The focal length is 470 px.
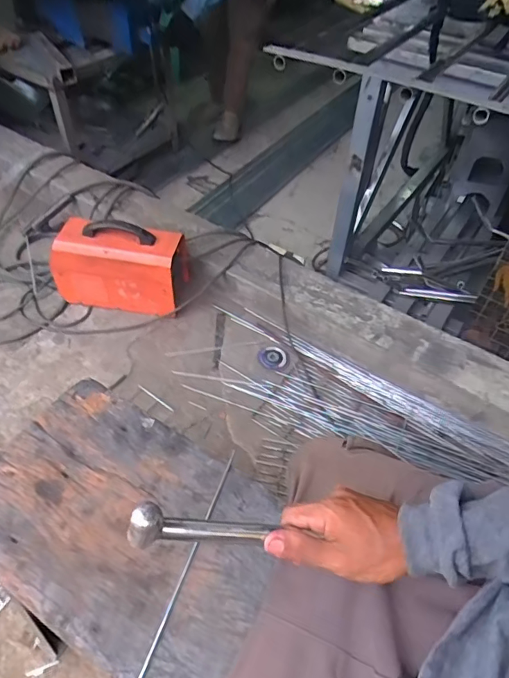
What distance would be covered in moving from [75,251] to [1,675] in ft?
2.914

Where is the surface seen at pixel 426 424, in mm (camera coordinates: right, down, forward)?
(395, 197, 1087)

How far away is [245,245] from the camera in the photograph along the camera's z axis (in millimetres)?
1351

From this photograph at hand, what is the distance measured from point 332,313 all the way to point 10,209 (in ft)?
3.819

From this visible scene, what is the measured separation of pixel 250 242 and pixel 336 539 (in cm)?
106.1

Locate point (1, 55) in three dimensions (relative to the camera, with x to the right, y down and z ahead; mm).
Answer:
(-930, -1043, 1737)

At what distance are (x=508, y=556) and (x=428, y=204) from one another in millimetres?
1923

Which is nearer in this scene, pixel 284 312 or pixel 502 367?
pixel 502 367

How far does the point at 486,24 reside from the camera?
0.839 metres

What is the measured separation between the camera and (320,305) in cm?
121.5

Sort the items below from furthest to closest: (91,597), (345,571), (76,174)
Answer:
(76,174) > (91,597) > (345,571)

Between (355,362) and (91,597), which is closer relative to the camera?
(91,597)

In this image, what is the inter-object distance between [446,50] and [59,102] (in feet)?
4.424

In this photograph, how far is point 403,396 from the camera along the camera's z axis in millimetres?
1140

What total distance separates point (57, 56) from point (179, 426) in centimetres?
142.7

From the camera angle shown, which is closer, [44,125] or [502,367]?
[502,367]

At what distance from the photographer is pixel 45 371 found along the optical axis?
3.874 feet

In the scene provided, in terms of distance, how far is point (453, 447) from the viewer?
104.8 cm

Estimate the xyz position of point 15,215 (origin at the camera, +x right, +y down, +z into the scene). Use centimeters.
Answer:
(-79.9, -41.1, 157.8)

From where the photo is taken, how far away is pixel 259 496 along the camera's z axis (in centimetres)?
57.9

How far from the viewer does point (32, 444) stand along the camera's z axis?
0.623 m

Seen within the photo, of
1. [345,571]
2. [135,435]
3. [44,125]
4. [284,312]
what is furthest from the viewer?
[44,125]

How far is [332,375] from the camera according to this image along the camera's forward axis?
3.916 feet
